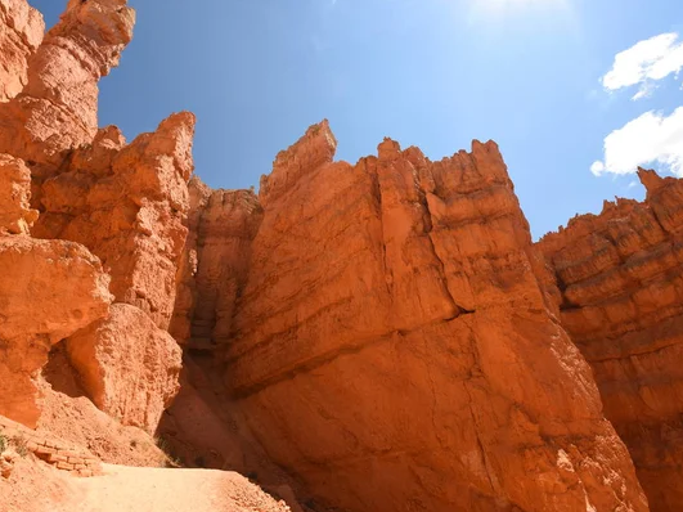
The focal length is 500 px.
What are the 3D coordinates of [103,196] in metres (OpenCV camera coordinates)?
(-7.55, -1.90, 15.97)

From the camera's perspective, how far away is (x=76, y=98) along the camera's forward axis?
2033 centimetres

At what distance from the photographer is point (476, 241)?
1555cm

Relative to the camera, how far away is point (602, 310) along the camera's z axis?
22.4 metres

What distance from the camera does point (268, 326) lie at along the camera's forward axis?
19.0 m

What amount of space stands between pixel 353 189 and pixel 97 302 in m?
11.0

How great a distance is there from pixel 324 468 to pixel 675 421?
13450 millimetres

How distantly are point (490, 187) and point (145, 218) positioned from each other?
36.5 feet

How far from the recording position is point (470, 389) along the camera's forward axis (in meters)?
13.6

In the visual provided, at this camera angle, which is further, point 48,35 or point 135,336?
point 48,35

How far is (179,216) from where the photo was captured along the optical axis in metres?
17.2

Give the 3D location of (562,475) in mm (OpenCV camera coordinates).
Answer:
(5126, 5080, 11592)

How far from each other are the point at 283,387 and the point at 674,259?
17161 mm

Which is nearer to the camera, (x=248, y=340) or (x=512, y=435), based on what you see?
(x=512, y=435)

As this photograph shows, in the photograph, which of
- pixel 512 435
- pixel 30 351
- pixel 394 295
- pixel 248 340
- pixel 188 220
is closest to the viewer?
pixel 30 351

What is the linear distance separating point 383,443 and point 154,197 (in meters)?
10.4

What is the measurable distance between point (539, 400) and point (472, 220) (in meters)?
5.97

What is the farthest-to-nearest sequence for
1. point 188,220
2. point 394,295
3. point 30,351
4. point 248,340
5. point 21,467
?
point 188,220
point 248,340
point 394,295
point 30,351
point 21,467

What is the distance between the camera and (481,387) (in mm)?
13546

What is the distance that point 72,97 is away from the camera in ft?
65.9

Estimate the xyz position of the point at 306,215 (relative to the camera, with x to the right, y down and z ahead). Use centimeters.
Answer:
(-140, -163, 2018)

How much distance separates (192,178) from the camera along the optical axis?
28696 millimetres

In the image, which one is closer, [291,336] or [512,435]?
[512,435]
